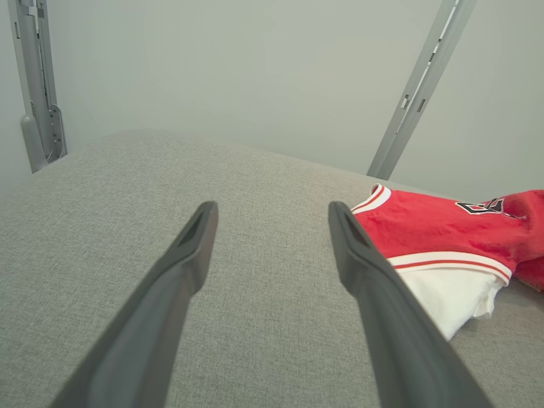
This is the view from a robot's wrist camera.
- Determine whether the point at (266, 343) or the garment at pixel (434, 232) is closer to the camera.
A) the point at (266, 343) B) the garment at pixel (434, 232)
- A
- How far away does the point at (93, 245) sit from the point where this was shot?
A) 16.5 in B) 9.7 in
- B
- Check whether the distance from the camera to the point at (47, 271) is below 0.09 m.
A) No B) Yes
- A
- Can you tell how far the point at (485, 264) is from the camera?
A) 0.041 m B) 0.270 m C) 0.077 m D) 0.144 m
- B
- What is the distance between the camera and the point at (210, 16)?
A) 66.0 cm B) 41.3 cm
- A
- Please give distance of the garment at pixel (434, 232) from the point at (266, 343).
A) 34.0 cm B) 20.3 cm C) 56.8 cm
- B
